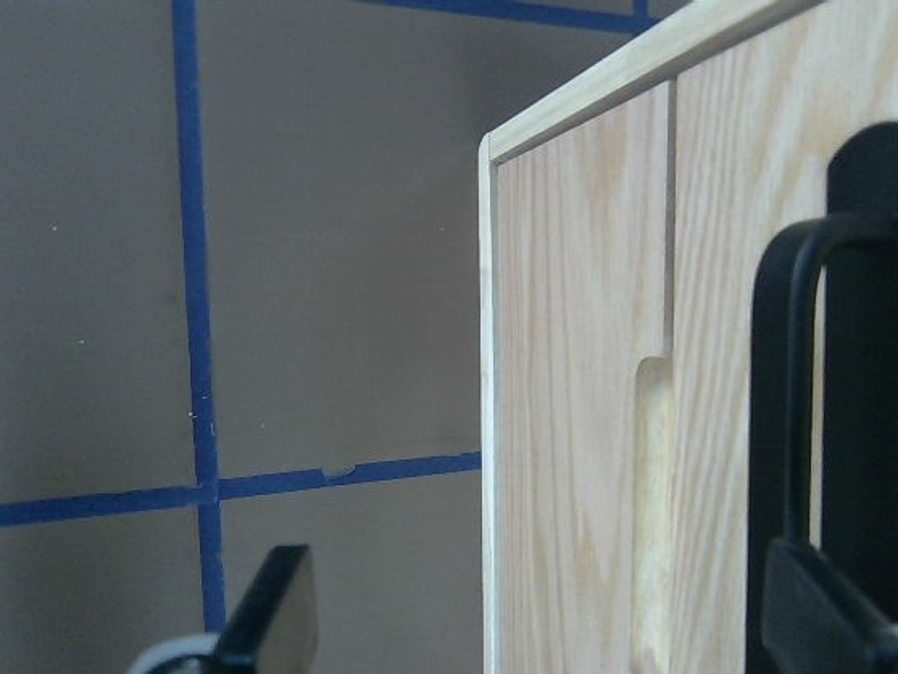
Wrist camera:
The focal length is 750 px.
claw tip to the long black metal bar handle distance: 0.084 metres.
